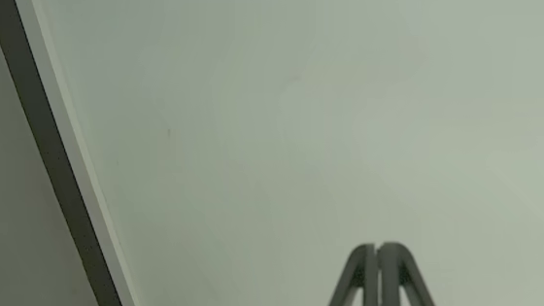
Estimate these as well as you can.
the spot at (493,50)–the spot at (18,160) distance (mm):
652
distance to the spot at (18,160) minus distance to the spot at (493,50) (mm):
160
the spot at (273,116) range from camera (mm):
668
